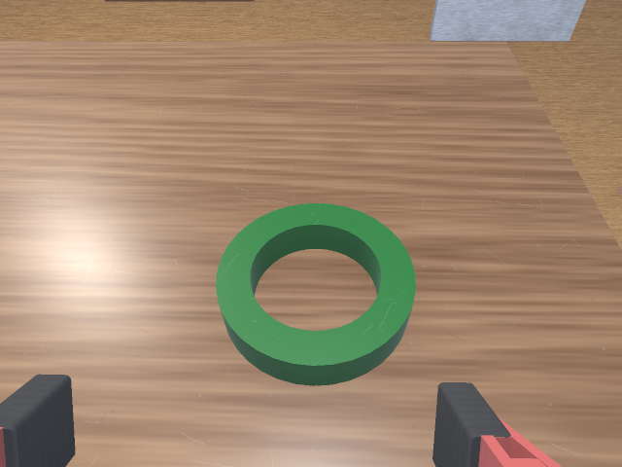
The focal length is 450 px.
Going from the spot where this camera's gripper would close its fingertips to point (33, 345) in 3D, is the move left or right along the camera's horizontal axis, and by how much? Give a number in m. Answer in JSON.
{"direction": "left", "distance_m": 0.146}

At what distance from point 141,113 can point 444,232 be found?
29.0 centimetres

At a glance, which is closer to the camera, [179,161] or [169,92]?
[179,161]

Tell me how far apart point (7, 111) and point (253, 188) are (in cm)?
26.2

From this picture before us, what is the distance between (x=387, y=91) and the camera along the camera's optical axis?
43.6 cm

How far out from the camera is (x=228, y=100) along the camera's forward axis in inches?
16.90

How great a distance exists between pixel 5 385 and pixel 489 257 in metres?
0.30

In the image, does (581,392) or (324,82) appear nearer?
(581,392)

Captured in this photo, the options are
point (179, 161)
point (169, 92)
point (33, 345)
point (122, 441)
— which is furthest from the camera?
point (169, 92)

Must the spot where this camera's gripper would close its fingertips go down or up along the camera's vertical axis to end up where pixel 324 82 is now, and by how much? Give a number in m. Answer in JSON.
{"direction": "up", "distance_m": 0.194}

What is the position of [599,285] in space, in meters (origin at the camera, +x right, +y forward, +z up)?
(0.180, 0.284, -0.033)

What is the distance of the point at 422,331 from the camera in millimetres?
264

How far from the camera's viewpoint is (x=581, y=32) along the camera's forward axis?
208.6cm

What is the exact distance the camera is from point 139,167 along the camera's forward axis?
36.5 cm

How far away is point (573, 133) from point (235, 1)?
1.76 m

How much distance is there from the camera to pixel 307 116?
41.1 cm

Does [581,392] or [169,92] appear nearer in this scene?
[581,392]

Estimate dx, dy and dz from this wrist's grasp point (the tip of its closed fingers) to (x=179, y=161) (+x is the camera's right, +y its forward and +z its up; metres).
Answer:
(-0.095, 0.263, 0.103)

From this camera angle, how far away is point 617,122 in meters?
1.62

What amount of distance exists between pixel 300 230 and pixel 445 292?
0.323 feet

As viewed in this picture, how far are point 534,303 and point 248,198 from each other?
205mm

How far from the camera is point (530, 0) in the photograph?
190.2 centimetres

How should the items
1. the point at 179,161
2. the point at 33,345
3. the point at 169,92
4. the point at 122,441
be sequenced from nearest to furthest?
the point at 122,441, the point at 33,345, the point at 179,161, the point at 169,92

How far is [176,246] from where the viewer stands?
1.014 feet

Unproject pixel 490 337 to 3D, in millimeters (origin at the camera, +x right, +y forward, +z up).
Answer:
(103, 261, -60)

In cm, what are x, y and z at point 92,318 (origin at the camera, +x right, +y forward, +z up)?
(-13.1, 27.2, -5.1)

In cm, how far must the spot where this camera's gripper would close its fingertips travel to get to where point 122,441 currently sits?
15.4
